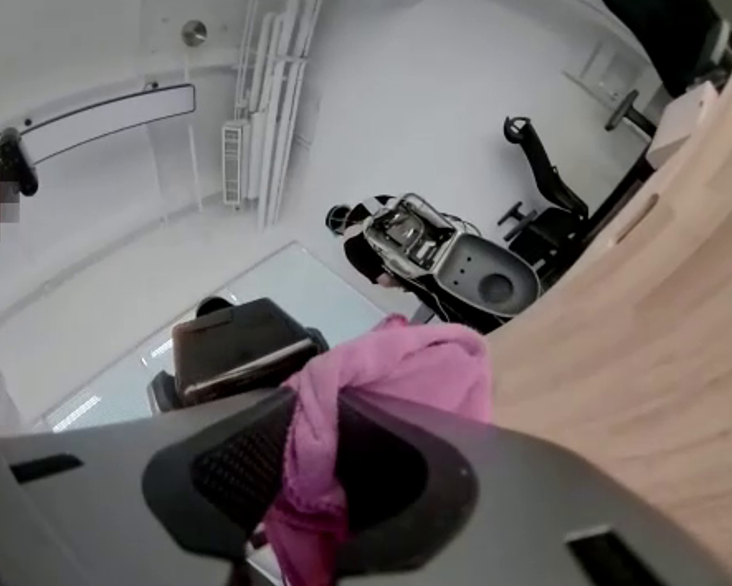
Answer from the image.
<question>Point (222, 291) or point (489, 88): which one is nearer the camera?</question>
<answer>That would be point (489, 88).</answer>
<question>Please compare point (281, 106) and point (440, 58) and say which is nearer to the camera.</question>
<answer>I'd say point (440, 58).</answer>
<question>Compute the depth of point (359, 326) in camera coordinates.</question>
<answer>I'd say 264cm.</answer>
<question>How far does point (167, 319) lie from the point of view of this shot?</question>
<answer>188cm, roughly.</answer>
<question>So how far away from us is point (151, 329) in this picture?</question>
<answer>Somewhere near 177cm.</answer>
